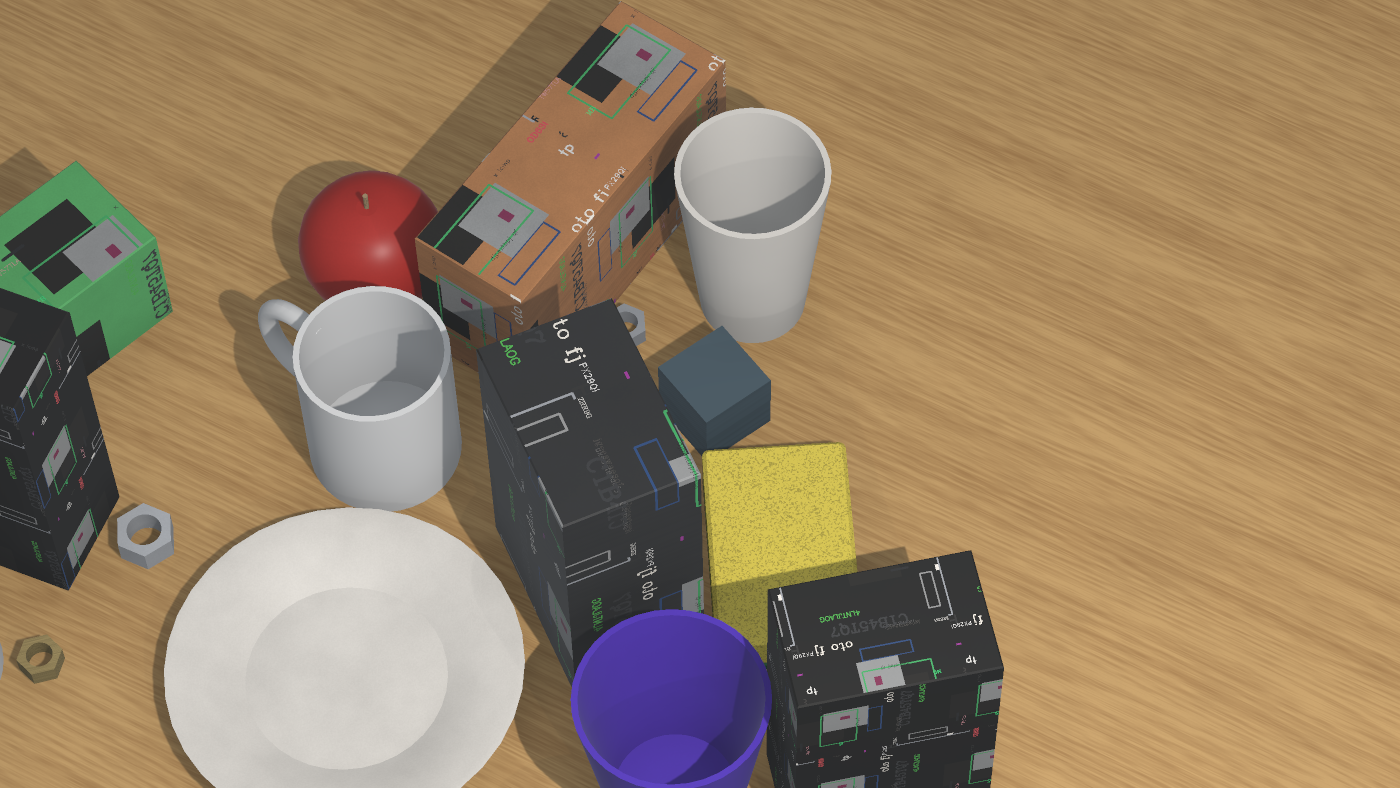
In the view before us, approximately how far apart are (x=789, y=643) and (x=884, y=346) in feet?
1.008

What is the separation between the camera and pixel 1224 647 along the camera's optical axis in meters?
2.002

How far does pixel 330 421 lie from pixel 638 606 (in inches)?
6.83

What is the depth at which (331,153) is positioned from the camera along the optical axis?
7.055 ft

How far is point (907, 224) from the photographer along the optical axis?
83.65 inches

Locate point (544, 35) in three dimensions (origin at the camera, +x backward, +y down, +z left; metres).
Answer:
(-2.186, -0.187, 0.081)

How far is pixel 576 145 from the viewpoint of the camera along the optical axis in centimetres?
203.3

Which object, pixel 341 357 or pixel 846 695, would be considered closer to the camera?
pixel 846 695

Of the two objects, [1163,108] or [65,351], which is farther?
[1163,108]

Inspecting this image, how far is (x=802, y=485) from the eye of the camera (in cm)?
201.6

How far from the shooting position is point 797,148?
2.031m

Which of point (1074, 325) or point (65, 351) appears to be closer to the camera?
point (65, 351)

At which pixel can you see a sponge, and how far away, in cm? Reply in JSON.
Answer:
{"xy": [773, 526], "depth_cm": 200.5}

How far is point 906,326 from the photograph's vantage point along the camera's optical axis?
6.870 feet

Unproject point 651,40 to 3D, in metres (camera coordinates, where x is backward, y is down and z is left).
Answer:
(-2.064, -0.174, 0.024)

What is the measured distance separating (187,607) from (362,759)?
0.114 metres

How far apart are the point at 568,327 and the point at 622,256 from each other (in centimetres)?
18.5

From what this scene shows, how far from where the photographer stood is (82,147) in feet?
7.067

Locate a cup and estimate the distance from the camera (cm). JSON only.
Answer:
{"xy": [752, 195], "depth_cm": 207.3}
